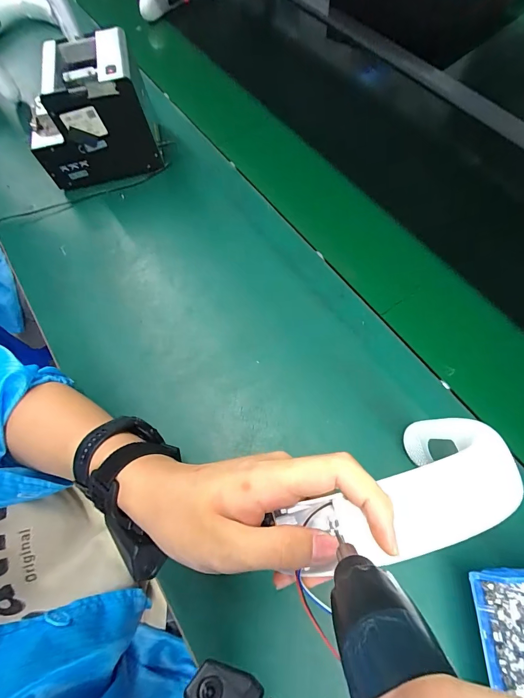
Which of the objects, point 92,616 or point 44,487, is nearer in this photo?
point 92,616

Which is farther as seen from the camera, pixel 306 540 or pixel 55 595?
pixel 55 595

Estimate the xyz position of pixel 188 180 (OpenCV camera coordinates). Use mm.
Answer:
(-130, -298, 601)

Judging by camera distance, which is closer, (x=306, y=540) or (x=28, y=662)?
(x=306, y=540)

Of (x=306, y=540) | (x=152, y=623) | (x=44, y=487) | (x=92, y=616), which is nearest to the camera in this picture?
(x=306, y=540)

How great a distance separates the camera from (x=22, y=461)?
0.343 m

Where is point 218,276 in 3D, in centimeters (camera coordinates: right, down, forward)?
(-6.7, -11.2, 52.7)

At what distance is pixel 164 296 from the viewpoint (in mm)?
505

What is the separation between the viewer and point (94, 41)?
502 mm

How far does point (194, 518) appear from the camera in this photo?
0.658 ft

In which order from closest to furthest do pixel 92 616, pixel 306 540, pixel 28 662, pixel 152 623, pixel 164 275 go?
1. pixel 306 540
2. pixel 28 662
3. pixel 92 616
4. pixel 152 623
5. pixel 164 275

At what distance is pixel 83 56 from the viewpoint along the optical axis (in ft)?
1.692

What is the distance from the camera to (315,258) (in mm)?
508

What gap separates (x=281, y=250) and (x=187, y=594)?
455 mm

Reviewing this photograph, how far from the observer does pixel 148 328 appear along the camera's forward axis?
19.00 inches

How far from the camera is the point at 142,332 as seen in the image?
480mm

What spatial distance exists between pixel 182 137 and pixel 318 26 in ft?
1.699

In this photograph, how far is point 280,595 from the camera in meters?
0.343

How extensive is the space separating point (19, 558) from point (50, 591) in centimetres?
4.2

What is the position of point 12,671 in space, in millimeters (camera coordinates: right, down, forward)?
(-162, 210, 220)

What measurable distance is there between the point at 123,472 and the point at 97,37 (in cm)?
61.7

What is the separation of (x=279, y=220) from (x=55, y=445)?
0.431 meters

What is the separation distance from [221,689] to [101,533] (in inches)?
11.20
